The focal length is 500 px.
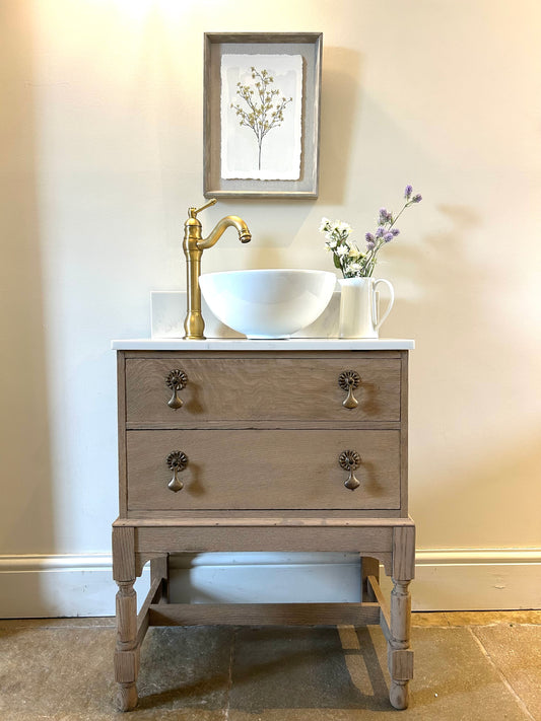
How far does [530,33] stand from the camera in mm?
1366

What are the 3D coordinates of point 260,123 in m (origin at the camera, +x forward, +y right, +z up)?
(1.36, -0.03, 0.64)

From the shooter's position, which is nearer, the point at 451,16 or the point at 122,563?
the point at 122,563

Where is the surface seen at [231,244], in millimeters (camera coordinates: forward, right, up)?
(1387, -106, 319)

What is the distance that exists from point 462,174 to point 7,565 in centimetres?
167

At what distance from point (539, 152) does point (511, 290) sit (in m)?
0.39

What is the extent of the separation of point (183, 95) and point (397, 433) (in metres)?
1.05

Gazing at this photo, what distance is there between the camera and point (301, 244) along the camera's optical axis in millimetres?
1399

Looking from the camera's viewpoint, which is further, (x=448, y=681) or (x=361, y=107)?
(x=361, y=107)

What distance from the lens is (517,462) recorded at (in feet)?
4.76

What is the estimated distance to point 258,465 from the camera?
1020 millimetres

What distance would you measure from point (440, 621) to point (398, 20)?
164cm

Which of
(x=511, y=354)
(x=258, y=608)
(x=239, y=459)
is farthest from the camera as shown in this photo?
(x=511, y=354)

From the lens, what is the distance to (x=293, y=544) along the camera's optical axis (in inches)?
40.2

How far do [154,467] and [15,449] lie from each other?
24.5 inches

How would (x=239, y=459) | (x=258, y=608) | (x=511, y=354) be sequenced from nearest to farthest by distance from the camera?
(x=239, y=459)
(x=258, y=608)
(x=511, y=354)

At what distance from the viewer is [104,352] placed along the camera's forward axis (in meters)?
1.41

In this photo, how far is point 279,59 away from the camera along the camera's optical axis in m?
1.34

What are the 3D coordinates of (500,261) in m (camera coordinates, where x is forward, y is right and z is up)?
(1.42, 0.65, 0.28)

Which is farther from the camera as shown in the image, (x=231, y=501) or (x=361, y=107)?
(x=361, y=107)

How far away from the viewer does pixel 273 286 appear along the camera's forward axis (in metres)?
1.02

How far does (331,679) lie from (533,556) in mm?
705

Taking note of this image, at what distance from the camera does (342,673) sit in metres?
1.17
